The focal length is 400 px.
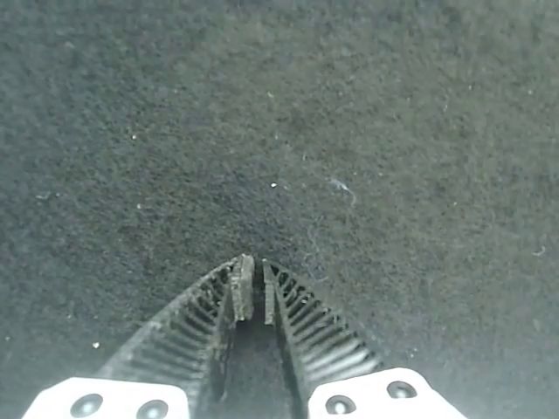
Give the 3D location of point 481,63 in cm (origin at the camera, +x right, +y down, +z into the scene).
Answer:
(6.5, -4.4, 12.5)

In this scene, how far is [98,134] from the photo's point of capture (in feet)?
0.405

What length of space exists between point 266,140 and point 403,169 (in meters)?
0.045

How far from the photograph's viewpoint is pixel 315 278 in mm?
129

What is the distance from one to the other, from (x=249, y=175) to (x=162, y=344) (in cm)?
5.7

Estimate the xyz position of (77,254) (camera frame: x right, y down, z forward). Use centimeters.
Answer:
(-6.3, 1.6, 12.6)

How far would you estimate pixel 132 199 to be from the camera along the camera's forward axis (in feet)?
0.410

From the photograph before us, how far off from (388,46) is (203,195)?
2.92 inches

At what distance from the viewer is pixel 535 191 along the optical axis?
0.417 feet

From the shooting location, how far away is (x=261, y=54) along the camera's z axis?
0.403 ft

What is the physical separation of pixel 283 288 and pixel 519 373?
3.40 inches

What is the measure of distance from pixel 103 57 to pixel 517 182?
136 millimetres

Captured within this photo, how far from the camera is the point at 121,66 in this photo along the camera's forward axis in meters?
0.122

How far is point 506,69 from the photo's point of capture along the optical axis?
0.125 meters

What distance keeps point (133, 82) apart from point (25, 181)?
0.150 ft

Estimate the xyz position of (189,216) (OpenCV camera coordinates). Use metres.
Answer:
(-0.027, 0.004, 0.126)

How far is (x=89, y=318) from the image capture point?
0.127 m

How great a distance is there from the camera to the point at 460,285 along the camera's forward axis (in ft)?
0.424
